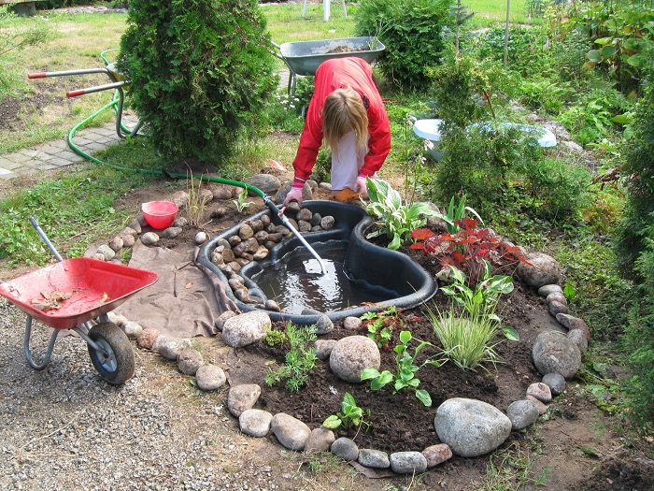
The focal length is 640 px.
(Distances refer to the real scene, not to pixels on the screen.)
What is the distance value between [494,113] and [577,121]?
7.11 ft

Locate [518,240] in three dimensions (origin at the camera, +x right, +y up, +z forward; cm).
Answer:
(140, 3, 466)

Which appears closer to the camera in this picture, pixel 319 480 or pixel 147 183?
pixel 319 480

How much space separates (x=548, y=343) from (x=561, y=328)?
0.37 metres

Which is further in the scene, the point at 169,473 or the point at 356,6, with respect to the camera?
the point at 356,6

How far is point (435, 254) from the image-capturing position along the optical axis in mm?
3992

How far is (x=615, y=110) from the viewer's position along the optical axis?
686 cm

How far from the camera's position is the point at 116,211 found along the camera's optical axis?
507cm

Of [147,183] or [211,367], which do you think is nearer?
[211,367]

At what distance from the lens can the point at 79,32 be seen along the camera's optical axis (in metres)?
10.8

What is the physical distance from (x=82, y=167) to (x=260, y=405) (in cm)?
360

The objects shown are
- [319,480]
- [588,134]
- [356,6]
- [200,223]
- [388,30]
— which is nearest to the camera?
[319,480]

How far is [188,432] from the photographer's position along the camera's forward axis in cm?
301

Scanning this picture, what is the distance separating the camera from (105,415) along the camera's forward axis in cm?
311

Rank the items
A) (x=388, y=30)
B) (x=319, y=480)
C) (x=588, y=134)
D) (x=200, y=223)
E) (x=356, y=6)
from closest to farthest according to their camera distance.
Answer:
1. (x=319, y=480)
2. (x=200, y=223)
3. (x=588, y=134)
4. (x=388, y=30)
5. (x=356, y=6)

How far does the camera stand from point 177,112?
5199mm

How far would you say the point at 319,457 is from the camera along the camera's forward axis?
2854 mm

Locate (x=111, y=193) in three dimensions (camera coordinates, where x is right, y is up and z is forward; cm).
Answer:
(-179, 43, 531)

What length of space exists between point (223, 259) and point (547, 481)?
262 cm

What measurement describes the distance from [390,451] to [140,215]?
2858 mm

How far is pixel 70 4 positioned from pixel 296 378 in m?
13.3

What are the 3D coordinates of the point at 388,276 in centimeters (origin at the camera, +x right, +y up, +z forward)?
(41, -21, 427)

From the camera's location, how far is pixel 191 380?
3357 millimetres
